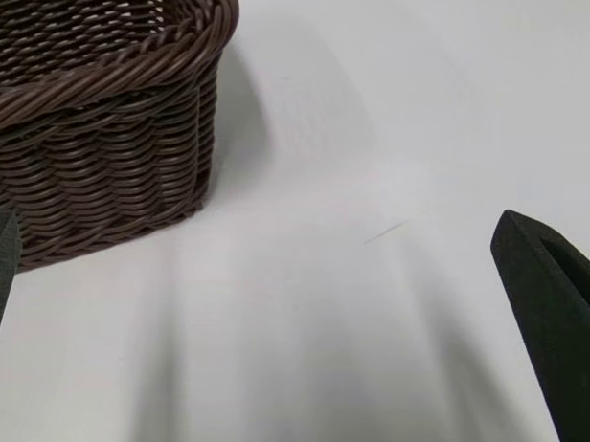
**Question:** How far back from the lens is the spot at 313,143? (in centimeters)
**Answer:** 35.0 cm.

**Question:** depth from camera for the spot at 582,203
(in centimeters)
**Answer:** 29.4 cm.

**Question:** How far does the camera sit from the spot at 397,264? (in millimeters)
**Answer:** 279 mm.

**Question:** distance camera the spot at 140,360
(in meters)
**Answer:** 0.258 m.

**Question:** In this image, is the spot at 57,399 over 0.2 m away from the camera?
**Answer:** Yes.

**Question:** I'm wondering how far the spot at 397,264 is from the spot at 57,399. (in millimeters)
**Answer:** 158 mm.

